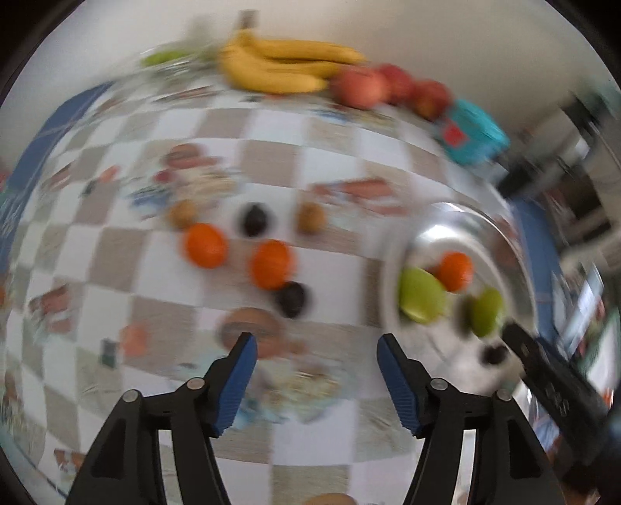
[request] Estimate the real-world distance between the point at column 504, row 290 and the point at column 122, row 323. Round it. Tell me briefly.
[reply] About 41 cm.
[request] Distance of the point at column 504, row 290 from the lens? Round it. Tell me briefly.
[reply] 23 cm from the camera.
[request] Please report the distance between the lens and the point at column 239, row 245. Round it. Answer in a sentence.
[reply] I'd say 19 cm.
